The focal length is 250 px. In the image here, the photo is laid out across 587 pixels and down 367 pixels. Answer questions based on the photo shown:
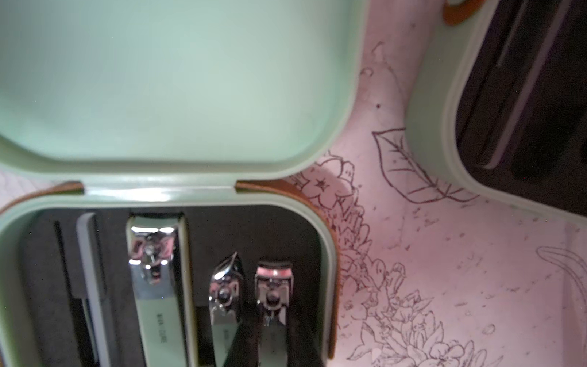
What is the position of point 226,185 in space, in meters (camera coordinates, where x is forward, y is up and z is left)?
(0.074, -0.001, 0.021)

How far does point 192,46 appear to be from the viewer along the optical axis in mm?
64

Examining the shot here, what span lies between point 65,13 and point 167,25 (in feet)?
0.08

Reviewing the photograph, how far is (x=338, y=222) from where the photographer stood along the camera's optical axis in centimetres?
10.2

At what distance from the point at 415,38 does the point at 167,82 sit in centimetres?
8.3

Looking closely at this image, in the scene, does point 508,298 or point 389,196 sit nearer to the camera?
point 389,196

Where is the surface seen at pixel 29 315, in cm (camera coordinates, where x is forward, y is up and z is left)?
(7.7, -4.2, 9.0)

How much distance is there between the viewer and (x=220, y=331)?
0.09m

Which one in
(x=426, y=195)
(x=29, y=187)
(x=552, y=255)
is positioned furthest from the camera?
(x=552, y=255)

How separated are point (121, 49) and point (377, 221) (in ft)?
0.34

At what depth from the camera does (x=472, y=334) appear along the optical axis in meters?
0.13

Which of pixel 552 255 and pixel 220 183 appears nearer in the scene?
pixel 220 183

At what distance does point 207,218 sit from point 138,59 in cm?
4.6

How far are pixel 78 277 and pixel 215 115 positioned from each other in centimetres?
6.8

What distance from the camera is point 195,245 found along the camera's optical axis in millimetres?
81

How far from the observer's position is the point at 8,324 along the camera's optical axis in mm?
71

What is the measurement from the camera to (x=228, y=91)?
0.07 meters

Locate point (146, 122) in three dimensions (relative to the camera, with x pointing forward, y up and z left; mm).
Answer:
(67, 16, 43)

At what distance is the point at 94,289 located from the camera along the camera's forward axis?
3.05 inches

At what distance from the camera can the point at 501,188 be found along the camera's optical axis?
3.62 inches

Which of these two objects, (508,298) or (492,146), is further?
(508,298)

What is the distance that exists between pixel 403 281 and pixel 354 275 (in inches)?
0.93

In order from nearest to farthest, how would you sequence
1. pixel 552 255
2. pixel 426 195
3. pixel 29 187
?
pixel 29 187 → pixel 426 195 → pixel 552 255
